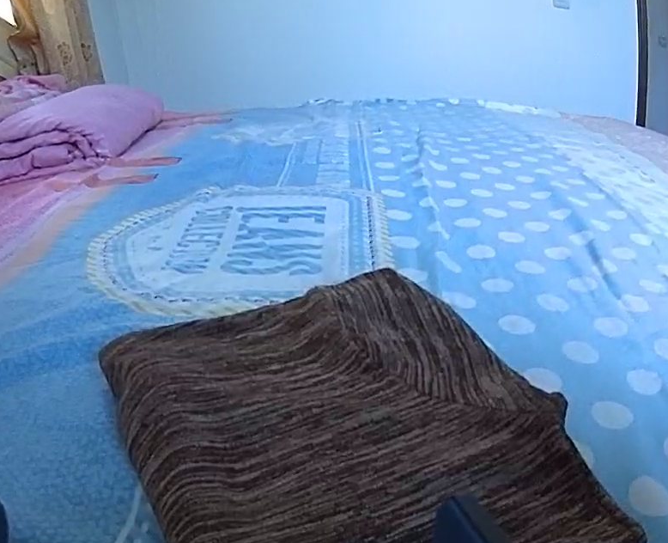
please estimate depth for the spot at pixel 631,193
Roughly is fine.
Answer: 716 mm
Which is at less depth: the spot at pixel 578,270 or the spot at pixel 74,456?
Answer: the spot at pixel 74,456
Guess how far the spot at pixel 483,69 is from the lens. Roughly is fine.
Answer: 2224 mm
What depth would a depth sensor at the camera report for the spot at pixel 524,539? Roughly is fine.
Answer: 202 mm
What's the depth of the spot at pixel 285,197 in this frame? Roughly is fine.
Answer: 656 mm
I'm wondering how far the spot at pixel 524,539 is from the spot at pixel 74,456. Roughly is fine.
Answer: 239 mm
Can you tell how far the spot at pixel 470,106 is from the camera? Roughly is fine.
Answer: 1394 mm
